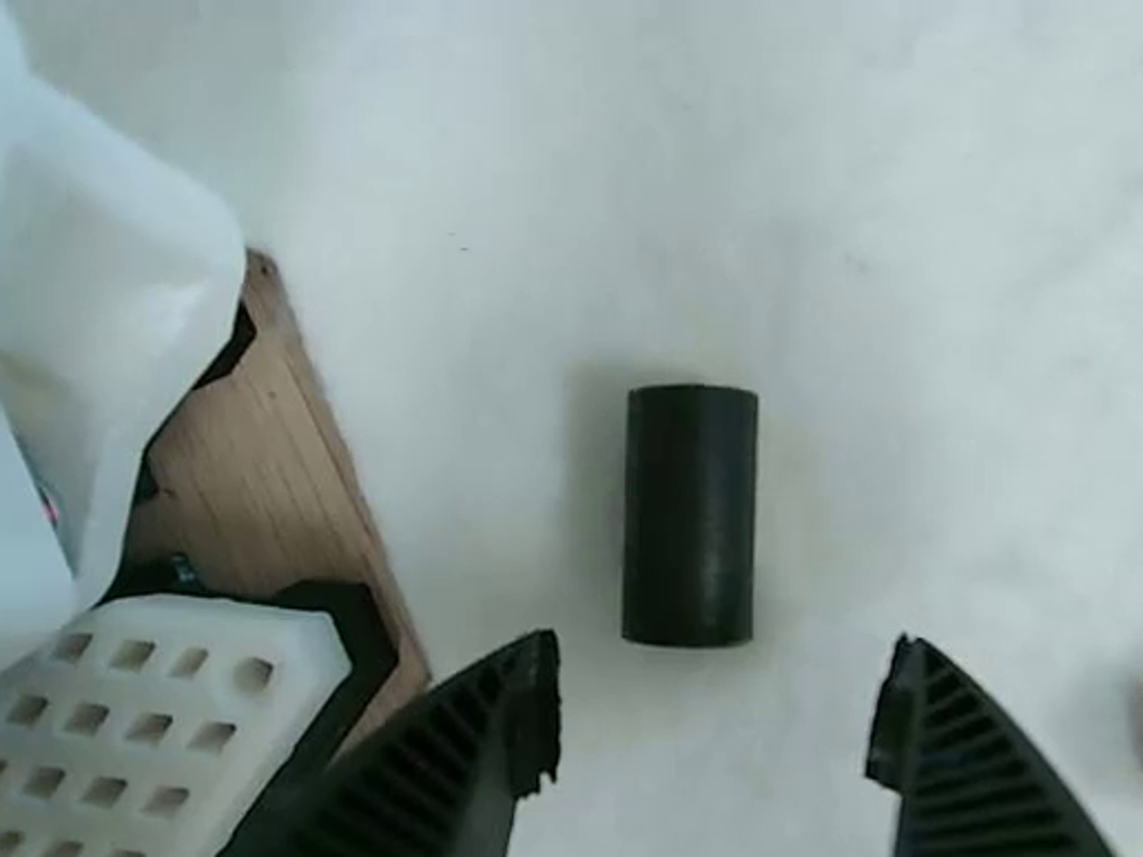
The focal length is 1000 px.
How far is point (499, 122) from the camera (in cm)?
15.0
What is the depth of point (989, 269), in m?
0.147
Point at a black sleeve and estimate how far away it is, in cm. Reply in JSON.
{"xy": [690, 512], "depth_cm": 13.5}
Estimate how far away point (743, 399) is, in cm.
13.6
